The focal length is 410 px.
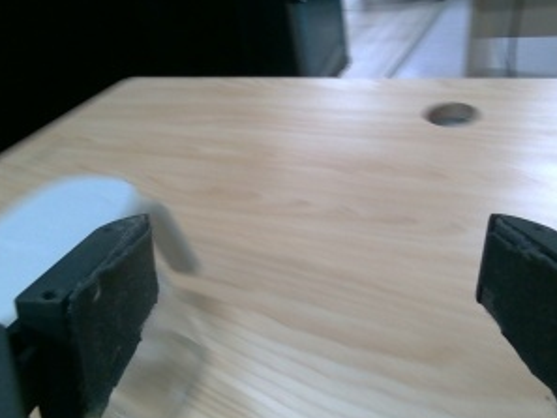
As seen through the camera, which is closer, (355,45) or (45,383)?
(45,383)

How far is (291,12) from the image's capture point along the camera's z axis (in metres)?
1.486

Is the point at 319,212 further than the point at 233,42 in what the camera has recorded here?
No

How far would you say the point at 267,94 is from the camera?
1.774ft

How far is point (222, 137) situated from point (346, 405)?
0.336 m

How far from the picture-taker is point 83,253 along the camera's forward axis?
0.255ft

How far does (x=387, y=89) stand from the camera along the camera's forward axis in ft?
1.567

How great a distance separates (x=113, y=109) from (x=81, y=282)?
2.027ft

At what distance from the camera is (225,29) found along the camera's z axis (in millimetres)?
1387

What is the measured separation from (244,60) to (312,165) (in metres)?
1.209

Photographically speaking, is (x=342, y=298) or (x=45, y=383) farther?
(x=342, y=298)

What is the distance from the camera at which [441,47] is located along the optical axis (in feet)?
6.949

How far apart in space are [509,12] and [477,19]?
0.095 metres

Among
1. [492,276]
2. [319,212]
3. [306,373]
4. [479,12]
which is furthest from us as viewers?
[479,12]

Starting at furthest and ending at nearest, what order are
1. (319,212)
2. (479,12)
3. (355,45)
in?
(355,45) → (479,12) → (319,212)

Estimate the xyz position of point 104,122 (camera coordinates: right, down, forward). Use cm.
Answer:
(-25.0, -12.4, 58.9)

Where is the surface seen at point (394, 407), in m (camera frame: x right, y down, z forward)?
(0.057, 0.098, 0.198)

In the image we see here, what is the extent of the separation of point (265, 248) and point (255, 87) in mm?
328

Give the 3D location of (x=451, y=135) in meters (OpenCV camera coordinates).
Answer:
(0.159, -0.067, 0.373)

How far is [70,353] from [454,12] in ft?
9.701

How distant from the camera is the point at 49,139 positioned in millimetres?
586

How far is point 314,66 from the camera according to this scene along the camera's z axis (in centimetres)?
173.8

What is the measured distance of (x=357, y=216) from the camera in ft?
1.031
